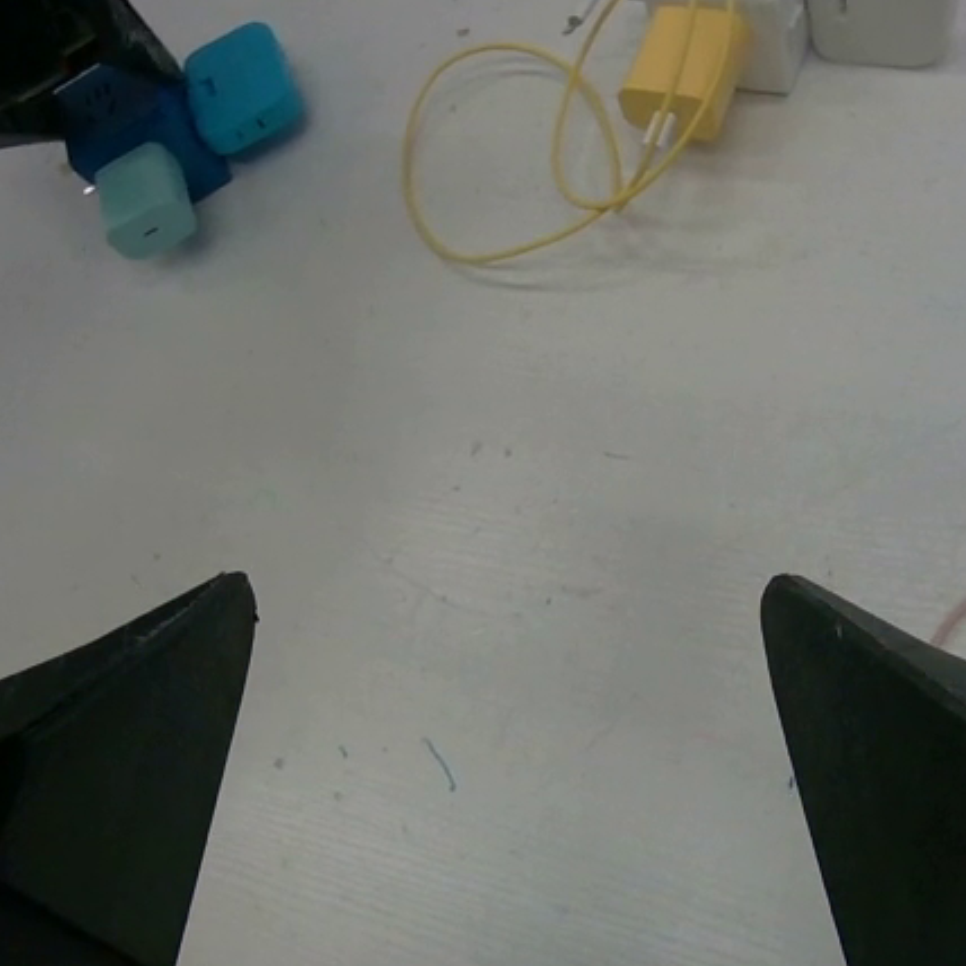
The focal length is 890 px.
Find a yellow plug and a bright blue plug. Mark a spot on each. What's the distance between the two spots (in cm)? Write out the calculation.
Yellow plug: pixel (705, 75), depth ≈ 35.1 cm
Bright blue plug: pixel (242, 93), depth ≈ 45.3 cm
Gap across the image ≈ 21.9 cm
Depth gap = 45.3 - 35.1 = 10.2 cm
Straight-line distance = √(gap across the image² + depth gap²) = √(21.9² + 10.2²) = 24.2 cm
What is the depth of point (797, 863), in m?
0.31
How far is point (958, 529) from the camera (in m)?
0.32
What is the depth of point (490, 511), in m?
0.38
